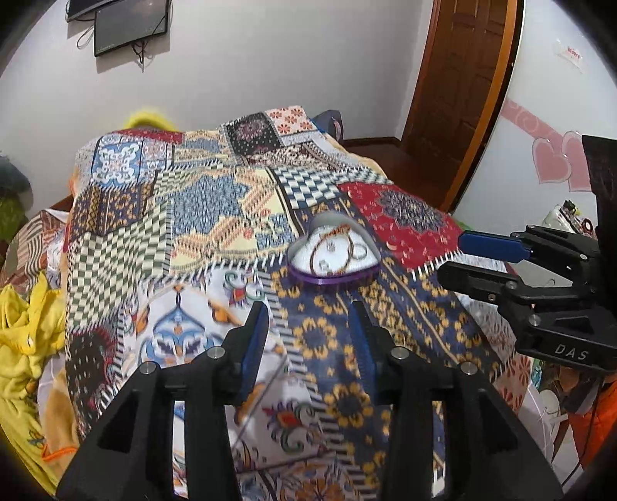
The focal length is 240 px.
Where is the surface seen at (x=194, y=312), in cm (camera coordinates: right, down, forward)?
(-10.9, 6.1, 20.0)

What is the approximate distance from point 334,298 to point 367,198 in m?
0.181

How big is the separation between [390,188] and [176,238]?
0.358m

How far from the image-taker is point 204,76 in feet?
3.064

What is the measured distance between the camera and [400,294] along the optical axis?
0.240 metres

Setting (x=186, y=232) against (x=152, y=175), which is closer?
(x=186, y=232)

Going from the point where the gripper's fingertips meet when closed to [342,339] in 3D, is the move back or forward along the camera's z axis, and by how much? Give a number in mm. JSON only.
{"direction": "forward", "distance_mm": 79}

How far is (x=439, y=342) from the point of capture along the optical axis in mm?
200

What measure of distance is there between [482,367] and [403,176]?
5.688 feet

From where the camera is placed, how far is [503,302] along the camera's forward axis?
0.293ft

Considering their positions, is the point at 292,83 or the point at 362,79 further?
the point at 362,79

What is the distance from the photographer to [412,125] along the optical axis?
1.758 metres

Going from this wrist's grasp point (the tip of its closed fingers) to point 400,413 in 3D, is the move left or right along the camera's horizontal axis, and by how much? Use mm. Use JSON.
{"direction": "right", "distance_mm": 25}

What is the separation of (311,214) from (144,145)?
456mm

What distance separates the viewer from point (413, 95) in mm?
1605

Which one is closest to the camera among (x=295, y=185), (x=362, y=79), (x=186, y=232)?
(x=186, y=232)

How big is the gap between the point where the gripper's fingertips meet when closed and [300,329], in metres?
0.097

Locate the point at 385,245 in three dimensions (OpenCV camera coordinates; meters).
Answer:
(0.096, -0.003, 0.291)

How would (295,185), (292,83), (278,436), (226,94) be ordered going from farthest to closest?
(292,83) → (226,94) → (295,185) → (278,436)

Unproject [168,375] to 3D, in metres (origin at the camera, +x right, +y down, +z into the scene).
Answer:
(-0.050, 0.045, 0.064)

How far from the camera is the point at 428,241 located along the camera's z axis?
293 millimetres

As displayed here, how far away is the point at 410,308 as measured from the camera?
22.8 centimetres

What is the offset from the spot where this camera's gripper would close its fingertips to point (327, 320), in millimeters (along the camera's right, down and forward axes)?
(18, 35, 94)

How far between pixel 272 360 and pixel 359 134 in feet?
6.477

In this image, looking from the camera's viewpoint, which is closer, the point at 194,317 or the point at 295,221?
the point at 194,317

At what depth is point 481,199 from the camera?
970 millimetres

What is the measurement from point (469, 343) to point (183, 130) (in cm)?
148.6
